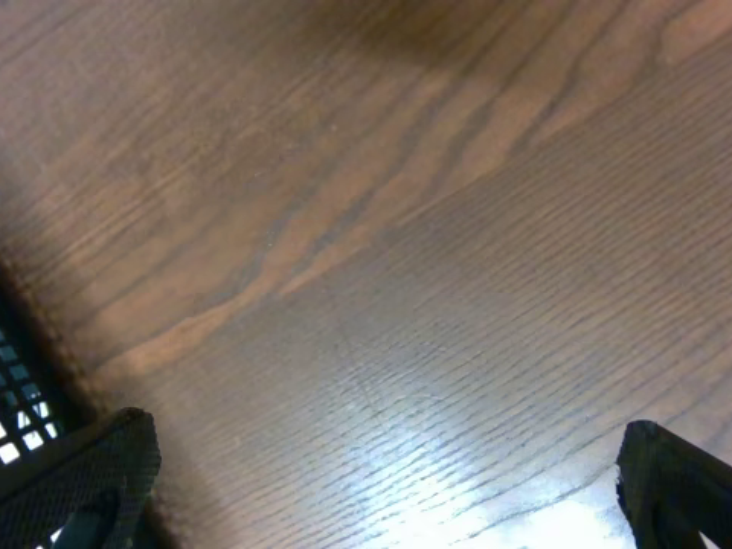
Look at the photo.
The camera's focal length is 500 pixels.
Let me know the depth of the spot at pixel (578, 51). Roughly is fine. around 23 cm
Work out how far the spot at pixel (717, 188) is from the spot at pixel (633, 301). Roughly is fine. around 7 cm
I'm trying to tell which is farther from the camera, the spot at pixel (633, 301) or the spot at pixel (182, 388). the spot at pixel (182, 388)
